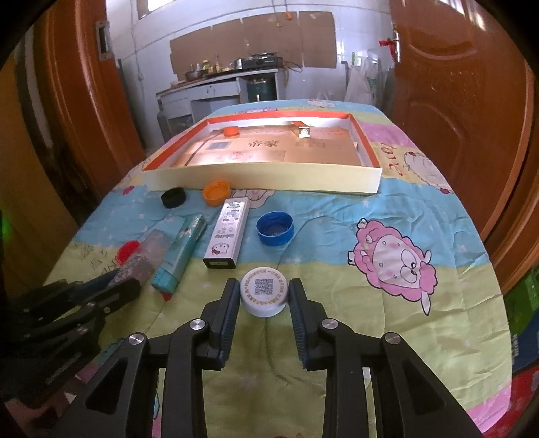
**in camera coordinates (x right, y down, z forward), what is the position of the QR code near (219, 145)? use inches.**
(-3.0, -5.6, 12.6)

